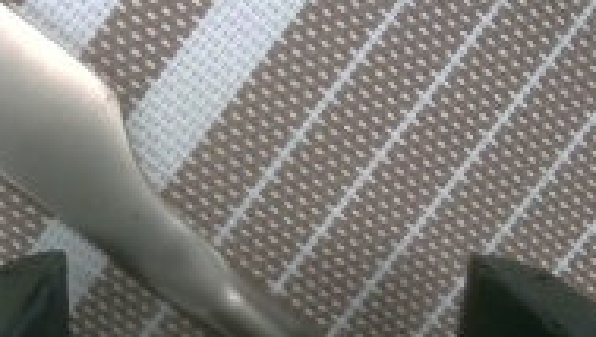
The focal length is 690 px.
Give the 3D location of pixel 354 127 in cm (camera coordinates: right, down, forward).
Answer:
(0.9, -0.7, 11.9)

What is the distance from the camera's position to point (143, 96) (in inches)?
4.31

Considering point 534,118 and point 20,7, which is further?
point 534,118

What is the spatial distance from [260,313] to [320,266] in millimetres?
14

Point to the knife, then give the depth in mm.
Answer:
(7, 77), 103 mm

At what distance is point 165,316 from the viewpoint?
4.42 inches

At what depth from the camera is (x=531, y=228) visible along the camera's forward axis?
0.128 metres

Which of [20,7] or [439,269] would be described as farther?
[439,269]

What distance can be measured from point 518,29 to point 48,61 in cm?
7.8

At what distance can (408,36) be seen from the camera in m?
0.120

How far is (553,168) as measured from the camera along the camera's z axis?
0.128 metres

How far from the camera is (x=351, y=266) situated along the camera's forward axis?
0.120 metres

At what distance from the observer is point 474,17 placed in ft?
0.402

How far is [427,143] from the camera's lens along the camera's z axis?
122mm

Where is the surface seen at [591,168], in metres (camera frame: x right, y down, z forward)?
(0.051, 0.001, 0.130)

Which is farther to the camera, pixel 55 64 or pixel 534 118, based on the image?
pixel 534 118

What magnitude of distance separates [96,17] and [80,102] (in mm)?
14
